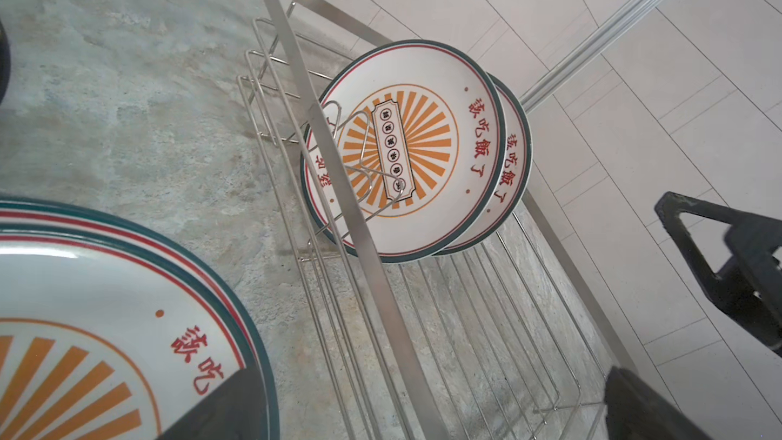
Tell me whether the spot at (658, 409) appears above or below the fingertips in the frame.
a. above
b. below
b
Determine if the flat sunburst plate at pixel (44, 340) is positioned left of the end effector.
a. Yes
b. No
a
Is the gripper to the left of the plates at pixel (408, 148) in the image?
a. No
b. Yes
a
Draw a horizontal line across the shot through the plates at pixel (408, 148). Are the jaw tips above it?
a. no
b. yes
a
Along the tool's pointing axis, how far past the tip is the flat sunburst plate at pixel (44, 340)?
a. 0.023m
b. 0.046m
b
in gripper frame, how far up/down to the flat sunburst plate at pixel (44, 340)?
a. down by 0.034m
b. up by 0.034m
a
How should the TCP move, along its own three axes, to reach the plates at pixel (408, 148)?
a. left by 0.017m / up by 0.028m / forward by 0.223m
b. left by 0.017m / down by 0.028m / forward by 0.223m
b
